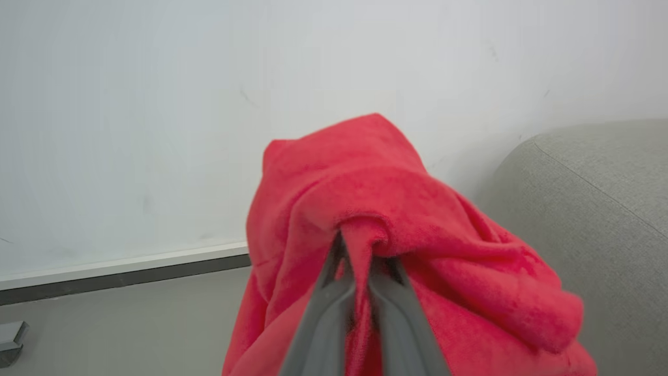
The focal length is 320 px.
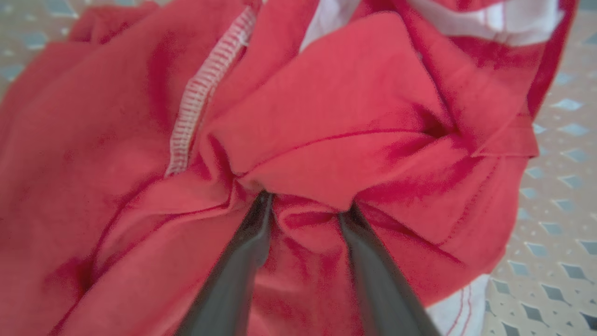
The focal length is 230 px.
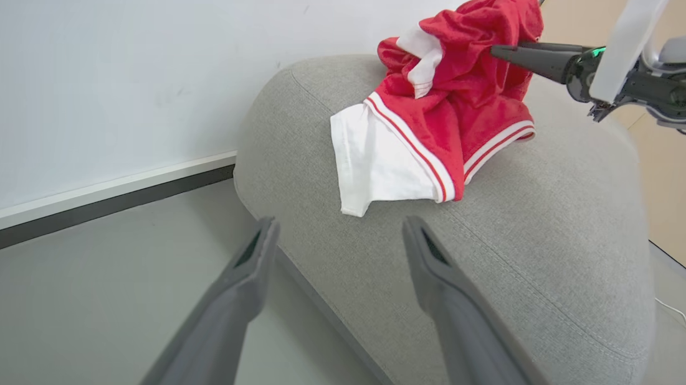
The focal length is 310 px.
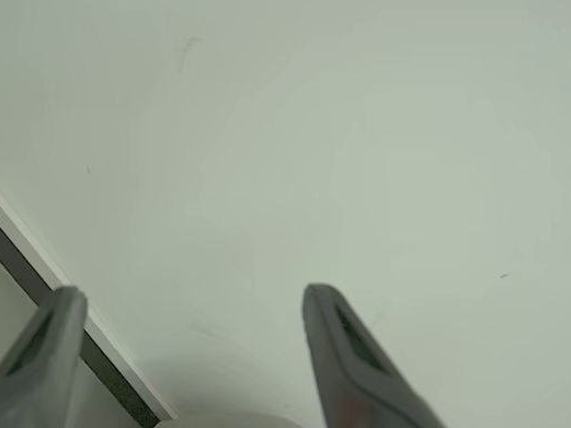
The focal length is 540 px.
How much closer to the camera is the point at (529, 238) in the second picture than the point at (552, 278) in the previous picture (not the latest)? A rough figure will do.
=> 18 cm
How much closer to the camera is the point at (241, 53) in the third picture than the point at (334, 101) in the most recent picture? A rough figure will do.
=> 10 cm
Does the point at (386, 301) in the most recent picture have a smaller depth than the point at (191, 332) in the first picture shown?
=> nope
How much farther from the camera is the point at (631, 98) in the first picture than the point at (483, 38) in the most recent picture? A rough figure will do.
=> 13 cm
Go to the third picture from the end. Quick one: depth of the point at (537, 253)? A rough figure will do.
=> roughly 10 cm
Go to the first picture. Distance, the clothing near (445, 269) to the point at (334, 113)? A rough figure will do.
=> roughly 51 cm
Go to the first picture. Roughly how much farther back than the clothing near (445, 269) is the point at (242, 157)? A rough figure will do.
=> roughly 50 cm
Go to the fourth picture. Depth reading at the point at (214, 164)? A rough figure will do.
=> roughly 63 cm
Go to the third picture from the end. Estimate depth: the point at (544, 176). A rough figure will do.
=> roughly 10 cm
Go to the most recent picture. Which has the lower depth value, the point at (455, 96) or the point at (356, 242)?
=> the point at (455, 96)
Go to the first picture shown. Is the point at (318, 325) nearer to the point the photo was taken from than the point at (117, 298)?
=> yep
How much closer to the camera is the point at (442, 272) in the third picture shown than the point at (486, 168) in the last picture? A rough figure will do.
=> 56 cm
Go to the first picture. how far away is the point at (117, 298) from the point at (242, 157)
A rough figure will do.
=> roughly 40 cm
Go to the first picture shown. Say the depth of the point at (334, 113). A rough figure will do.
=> roughly 58 cm
